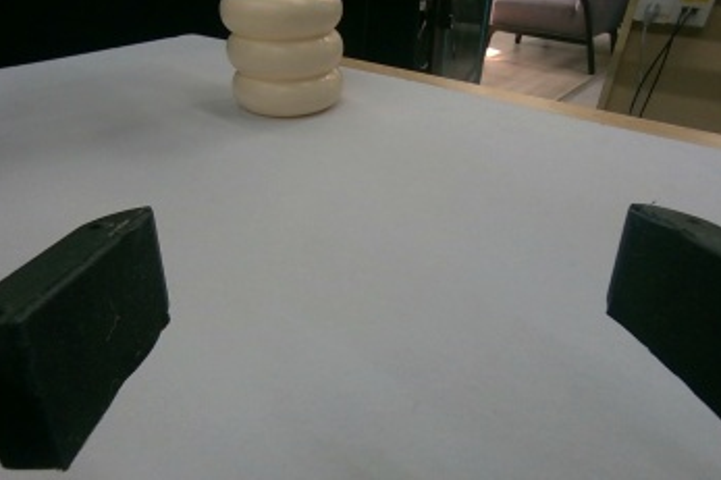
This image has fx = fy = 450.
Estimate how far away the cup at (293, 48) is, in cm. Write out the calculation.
True span: about 9.6 cm
Endpoints: (227, 48), (341, 48)
Span in pixels = 341 - 227 = 114 px
Distance from the camera = focal length * true span / span in pixels = 450 * 9.6 / 114 = 37.9 cm
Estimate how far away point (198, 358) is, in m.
0.181
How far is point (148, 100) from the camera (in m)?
0.441
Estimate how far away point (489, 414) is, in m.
0.159
